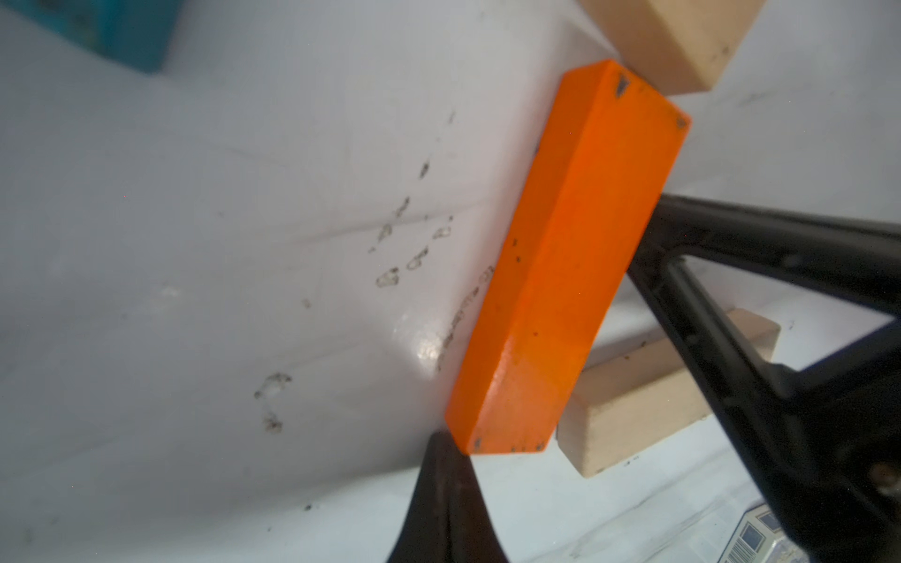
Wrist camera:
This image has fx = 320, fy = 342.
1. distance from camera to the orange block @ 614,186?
7.0cm.
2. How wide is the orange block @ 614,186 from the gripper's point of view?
3.0cm.
